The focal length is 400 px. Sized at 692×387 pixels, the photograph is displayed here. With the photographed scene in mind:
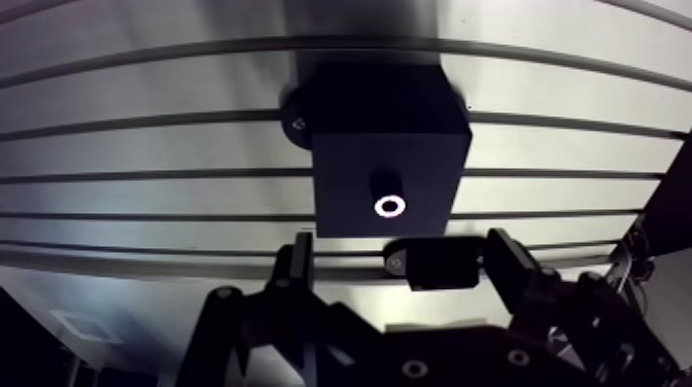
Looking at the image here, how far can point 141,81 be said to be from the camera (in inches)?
8.82

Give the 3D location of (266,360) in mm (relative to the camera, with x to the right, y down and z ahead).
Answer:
(-93, 235, 529)

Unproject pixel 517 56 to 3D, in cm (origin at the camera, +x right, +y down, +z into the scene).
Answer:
(11.6, -8.8, 21.5)

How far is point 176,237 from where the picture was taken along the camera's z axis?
33.9cm

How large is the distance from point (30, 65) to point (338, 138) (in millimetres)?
225

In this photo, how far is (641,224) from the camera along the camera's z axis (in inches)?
67.16

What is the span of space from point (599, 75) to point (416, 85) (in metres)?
0.140

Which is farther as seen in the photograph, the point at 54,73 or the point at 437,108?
the point at 54,73

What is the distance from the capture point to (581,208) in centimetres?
31.2

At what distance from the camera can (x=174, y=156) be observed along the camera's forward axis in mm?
270

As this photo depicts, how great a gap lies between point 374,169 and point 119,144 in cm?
19.2

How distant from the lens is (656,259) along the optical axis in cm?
193.3

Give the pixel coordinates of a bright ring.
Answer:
[389, 206]

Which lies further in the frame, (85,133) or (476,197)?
(476,197)

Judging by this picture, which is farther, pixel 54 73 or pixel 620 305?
pixel 54 73

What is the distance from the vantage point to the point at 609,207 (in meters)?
0.312

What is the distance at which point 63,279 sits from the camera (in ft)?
1.241

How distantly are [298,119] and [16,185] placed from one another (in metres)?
0.286
